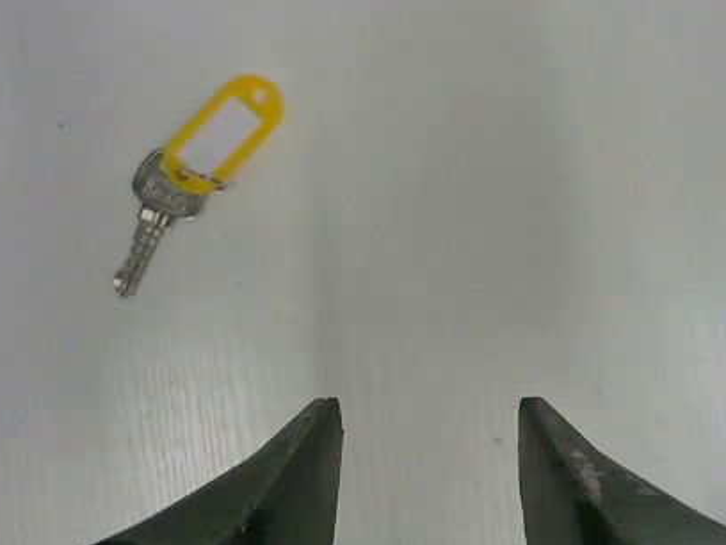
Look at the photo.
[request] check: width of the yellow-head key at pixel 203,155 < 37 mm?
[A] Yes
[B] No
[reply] [A] Yes
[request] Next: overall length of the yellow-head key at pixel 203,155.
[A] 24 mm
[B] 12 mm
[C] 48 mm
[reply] [C] 48 mm
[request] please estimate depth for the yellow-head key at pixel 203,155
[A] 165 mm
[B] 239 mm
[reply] [B] 239 mm
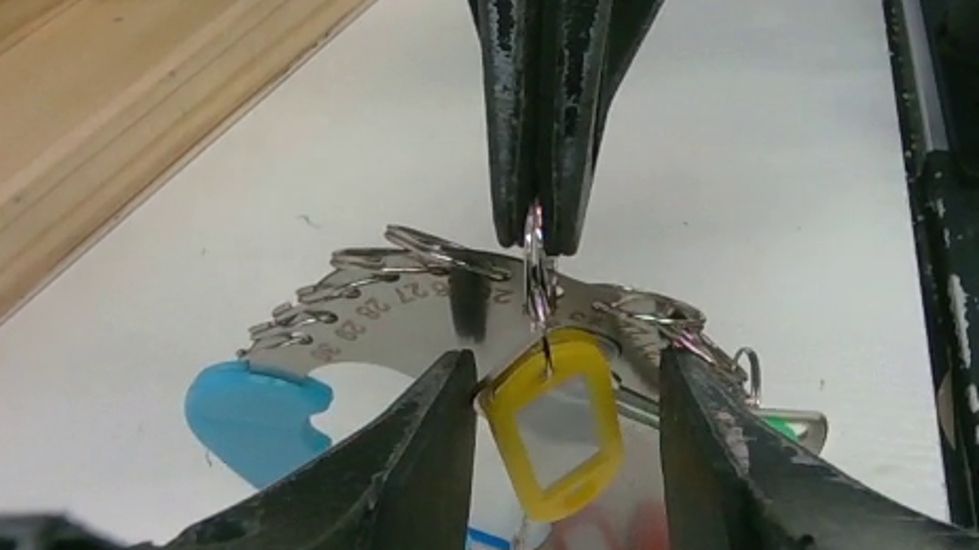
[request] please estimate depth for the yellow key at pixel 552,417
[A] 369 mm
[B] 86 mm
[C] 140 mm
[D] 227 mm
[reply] [C] 140 mm
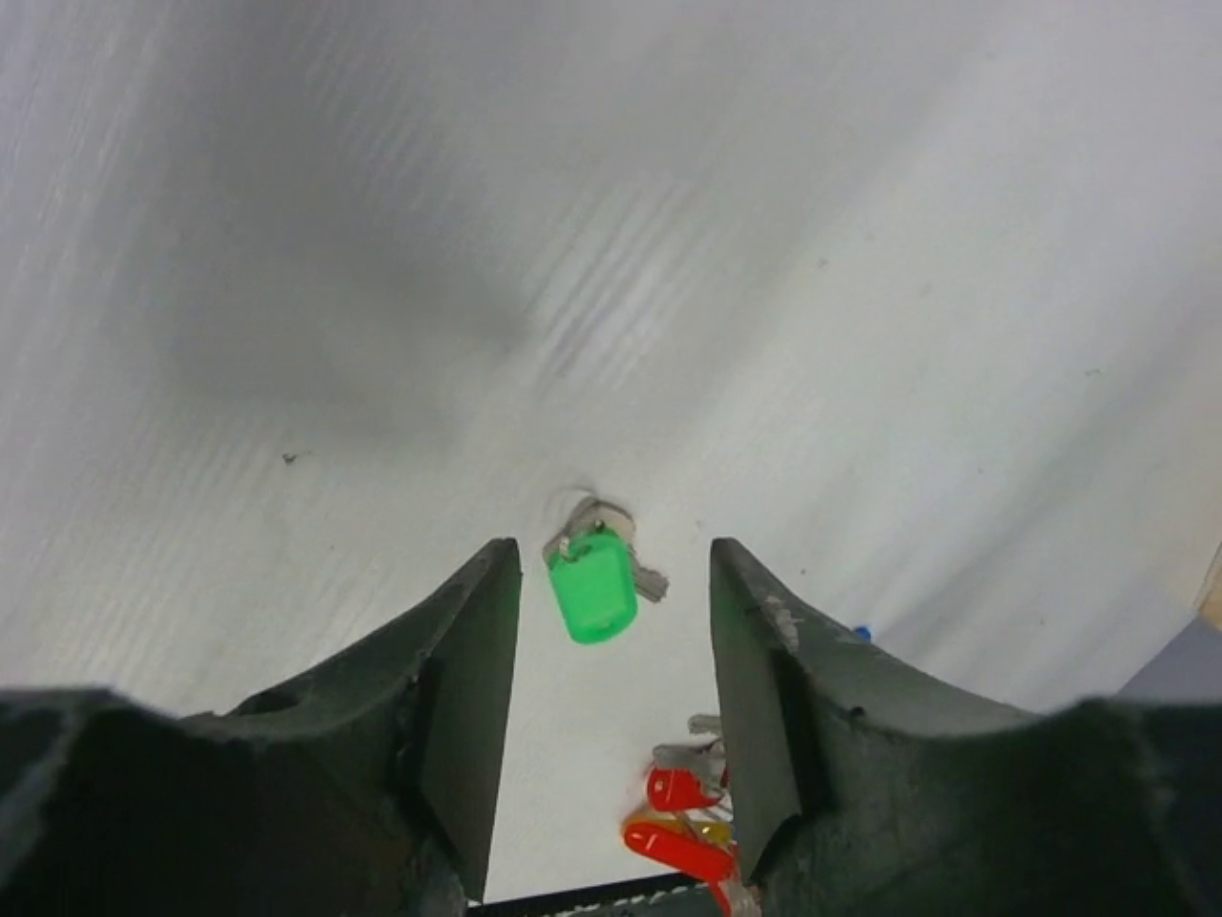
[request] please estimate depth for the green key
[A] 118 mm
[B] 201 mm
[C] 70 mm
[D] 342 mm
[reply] [B] 201 mm
